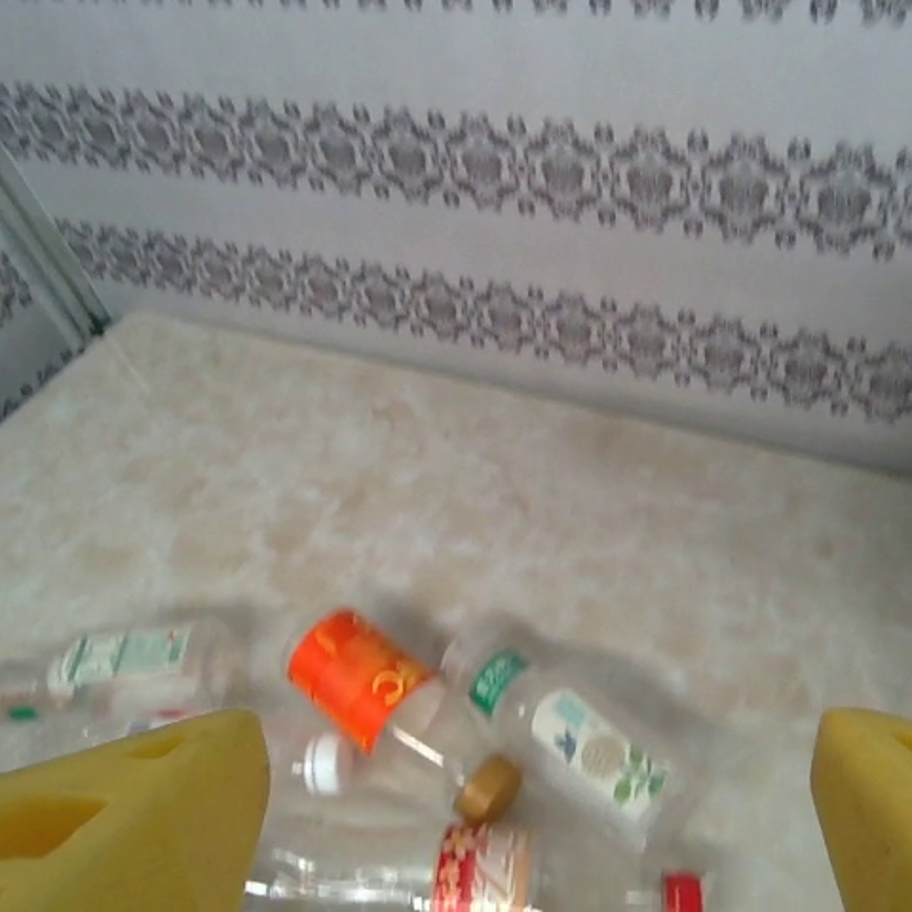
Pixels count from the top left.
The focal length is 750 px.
The orange-labelled bottle near (358,673) right of the gripper? -> No.
Still short of the orange-labelled bottle near (358,673) after the jaws advance 50 centimetres straight ahead? -> No.
